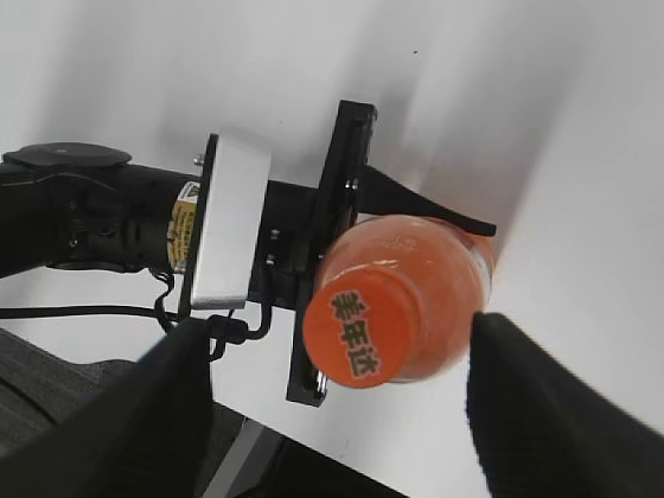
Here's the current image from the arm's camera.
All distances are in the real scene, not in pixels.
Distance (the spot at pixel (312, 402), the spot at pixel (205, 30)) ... 28 centimetres.
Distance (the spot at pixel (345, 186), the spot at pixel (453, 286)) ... 13 centimetres.
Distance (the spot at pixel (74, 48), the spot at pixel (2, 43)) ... 7 centimetres.
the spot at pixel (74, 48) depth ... 46 centimetres.
